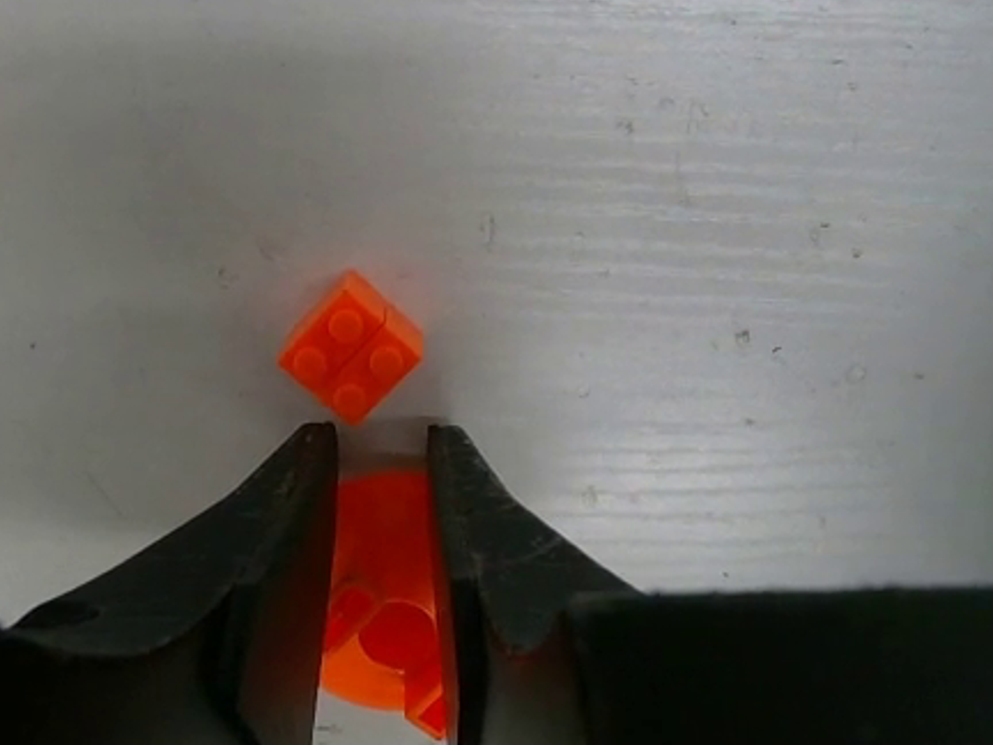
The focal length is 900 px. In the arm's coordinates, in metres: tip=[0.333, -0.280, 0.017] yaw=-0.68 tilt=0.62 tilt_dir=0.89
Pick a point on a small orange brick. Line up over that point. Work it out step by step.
Small orange brick: at (345, 320)
Going straight down, the gripper lands at: (376, 441)
Error right in the picture ≈ -0.004 m
Error up in the picture ≈ 0.024 m
Picture right, in the arm's axes = (cos(yaw), sin(yaw)) = (cos(-0.68), sin(-0.68)) = (0.778, -0.629)
Picture up, in the arm's axes = (-sin(yaw), cos(yaw)) = (0.629, 0.778)
Move = error right × picture right + error up × picture up = -0.004 × (0.778, -0.629) + 0.024 × (0.629, 0.778) = (0.012, 0.021) m
New position = tip + move = (0.333, -0.280) + (0.012, 0.021) = (0.345, -0.259) m
Distance to move = √(0.012² + 0.021²) = 0.024 m
Lined up already (within 0.02 m)? 0.024 ≥ 0.02, so no
